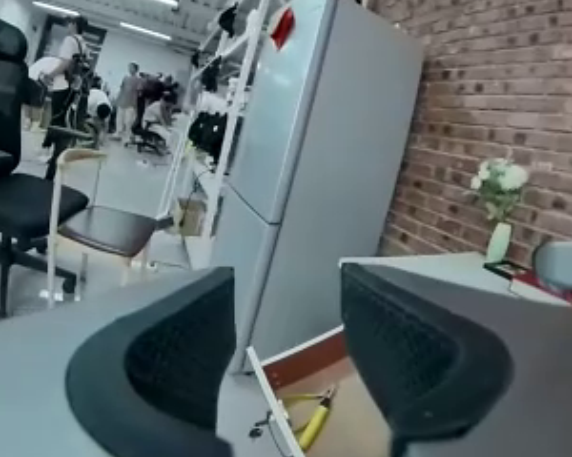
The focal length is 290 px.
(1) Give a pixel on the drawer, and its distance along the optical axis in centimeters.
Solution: (x=279, y=366), 61.5 centimetres
